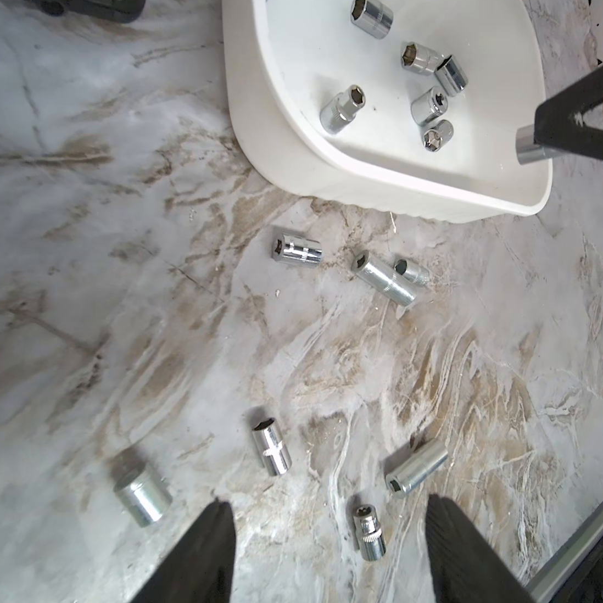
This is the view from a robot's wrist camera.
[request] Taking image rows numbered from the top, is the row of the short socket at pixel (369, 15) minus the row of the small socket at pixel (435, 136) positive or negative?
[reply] negative
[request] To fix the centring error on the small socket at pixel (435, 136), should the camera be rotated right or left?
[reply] right
